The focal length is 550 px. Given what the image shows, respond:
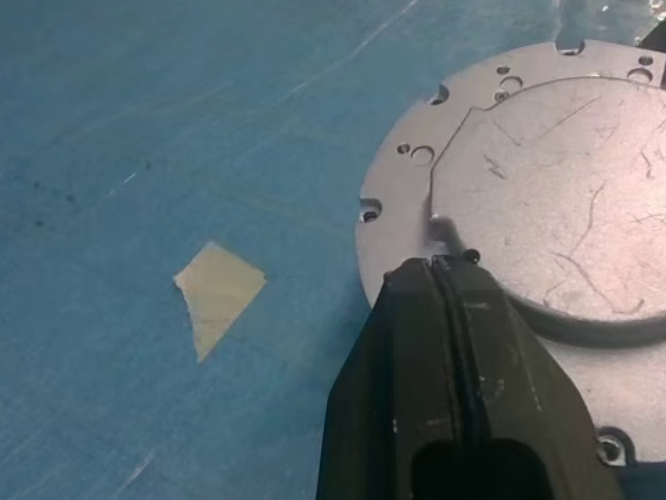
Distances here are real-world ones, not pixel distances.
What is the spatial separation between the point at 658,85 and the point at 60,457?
0.16 meters

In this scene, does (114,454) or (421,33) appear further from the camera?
(421,33)

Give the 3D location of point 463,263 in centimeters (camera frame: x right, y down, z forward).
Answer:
(2.2, 0.2, 9.1)

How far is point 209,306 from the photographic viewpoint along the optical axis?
15.3cm

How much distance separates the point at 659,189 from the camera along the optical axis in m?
0.10

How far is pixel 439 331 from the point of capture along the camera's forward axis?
0.07 metres

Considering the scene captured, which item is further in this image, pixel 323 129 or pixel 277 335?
pixel 323 129

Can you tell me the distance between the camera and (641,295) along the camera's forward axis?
89 mm

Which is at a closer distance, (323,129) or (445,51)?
(323,129)

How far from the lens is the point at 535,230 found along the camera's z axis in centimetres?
10.0

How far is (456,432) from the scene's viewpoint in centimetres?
6.1

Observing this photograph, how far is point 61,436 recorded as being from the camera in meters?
0.14

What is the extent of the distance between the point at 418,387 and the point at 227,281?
4.00 inches

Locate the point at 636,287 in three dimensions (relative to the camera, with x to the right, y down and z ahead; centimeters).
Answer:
(5.2, 0.7, 9.0)

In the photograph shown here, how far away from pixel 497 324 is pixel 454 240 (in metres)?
0.03

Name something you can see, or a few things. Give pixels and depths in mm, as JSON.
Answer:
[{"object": "paper scrap", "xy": [219, 286], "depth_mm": 157}]

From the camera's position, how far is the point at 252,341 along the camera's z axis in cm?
14.4

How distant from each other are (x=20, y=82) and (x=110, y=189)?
0.334ft
